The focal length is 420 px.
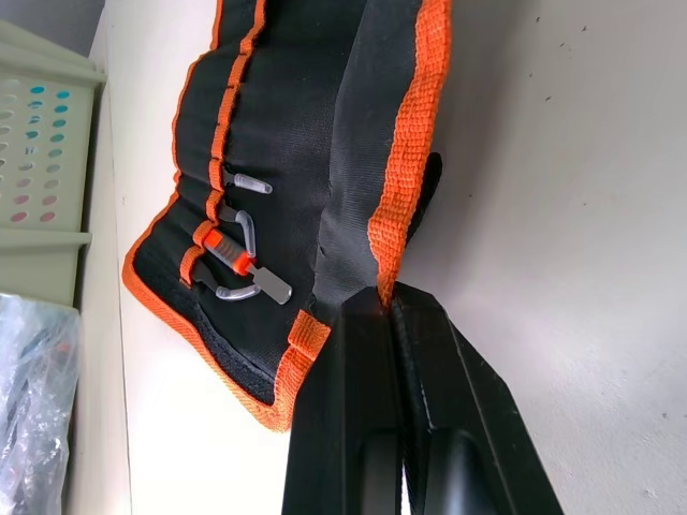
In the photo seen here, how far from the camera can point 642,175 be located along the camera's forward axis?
82 millimetres

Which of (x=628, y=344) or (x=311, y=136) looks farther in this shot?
(x=311, y=136)

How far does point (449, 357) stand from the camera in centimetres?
6.8

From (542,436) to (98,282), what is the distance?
1.298 ft

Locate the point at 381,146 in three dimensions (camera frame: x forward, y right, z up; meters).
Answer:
(0.102, 0.009, 0.026)

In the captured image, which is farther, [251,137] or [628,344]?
[251,137]

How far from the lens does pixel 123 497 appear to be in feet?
0.870

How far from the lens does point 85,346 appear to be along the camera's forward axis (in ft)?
1.264

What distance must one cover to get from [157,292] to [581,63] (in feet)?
0.696

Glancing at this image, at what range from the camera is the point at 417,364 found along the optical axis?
0.066 metres

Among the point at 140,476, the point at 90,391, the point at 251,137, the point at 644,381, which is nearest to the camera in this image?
the point at 644,381

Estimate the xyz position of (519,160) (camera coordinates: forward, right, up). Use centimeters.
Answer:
(10.0, 4.1, 2.2)

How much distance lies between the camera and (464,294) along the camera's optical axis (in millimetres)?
107

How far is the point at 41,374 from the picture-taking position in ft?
1.170

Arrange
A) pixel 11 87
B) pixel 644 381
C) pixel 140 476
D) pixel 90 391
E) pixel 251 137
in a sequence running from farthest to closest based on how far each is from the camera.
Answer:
pixel 11 87, pixel 90 391, pixel 140 476, pixel 251 137, pixel 644 381

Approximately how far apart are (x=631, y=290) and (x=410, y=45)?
7.1 cm

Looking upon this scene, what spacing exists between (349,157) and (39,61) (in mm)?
504

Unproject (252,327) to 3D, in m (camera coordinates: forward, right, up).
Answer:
(0.162, -0.035, -0.028)

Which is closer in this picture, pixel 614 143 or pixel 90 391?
pixel 614 143

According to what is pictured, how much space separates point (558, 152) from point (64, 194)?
1.565ft

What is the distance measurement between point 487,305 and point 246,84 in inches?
5.78

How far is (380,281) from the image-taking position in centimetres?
9.5

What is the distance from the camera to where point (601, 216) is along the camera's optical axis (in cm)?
8.7
